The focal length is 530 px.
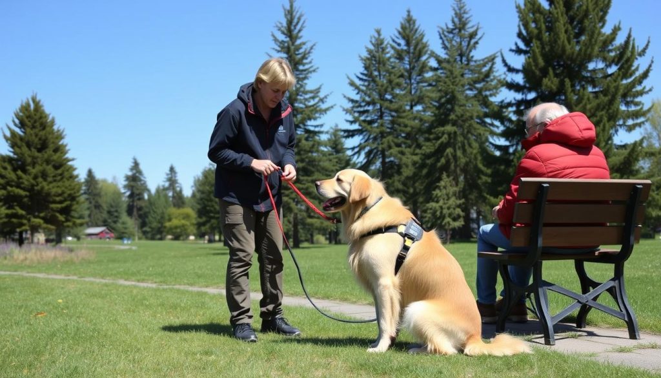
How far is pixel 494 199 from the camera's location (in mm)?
30875

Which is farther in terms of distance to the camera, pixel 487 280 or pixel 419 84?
pixel 419 84

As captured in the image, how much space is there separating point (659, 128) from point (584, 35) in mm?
21353

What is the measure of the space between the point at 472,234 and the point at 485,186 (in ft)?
33.8

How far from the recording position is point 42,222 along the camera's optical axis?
28.4 meters

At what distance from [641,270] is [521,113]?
74.7 feet

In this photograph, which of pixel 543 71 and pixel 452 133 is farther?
pixel 452 133

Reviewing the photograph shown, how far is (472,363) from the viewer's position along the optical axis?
3.80 meters

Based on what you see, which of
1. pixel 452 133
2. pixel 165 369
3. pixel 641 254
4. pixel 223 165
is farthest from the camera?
pixel 452 133

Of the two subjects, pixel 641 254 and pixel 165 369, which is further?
pixel 641 254

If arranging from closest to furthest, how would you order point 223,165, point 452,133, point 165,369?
1. point 165,369
2. point 223,165
3. point 452,133

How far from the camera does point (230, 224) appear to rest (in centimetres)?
504

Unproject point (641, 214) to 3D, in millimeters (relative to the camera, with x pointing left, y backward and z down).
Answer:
(-2895, -4910, 240)

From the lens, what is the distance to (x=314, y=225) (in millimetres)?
39219

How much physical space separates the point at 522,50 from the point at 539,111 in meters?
30.5

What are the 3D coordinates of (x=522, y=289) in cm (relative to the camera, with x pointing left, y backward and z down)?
(-179, -492, 94)

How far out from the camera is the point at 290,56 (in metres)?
39.9

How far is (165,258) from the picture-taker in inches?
984

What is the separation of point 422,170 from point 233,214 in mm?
38988

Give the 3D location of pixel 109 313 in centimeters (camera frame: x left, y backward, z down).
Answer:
(283, -675, 158)

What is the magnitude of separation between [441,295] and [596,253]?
6.04ft

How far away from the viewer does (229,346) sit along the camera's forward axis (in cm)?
454

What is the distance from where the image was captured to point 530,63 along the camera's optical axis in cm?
2998
